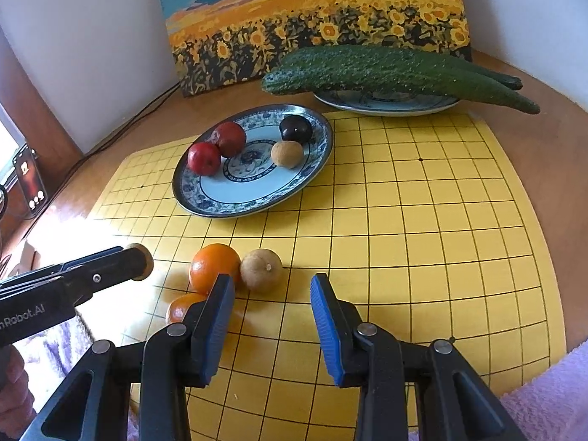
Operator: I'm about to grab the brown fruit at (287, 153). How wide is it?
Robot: ~1.0 inches.
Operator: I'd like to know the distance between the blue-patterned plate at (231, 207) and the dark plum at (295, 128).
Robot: ~3.2 inches.
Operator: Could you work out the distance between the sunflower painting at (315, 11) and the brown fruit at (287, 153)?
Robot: ~10.6 inches.
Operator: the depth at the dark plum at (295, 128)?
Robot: ~8.0 inches.
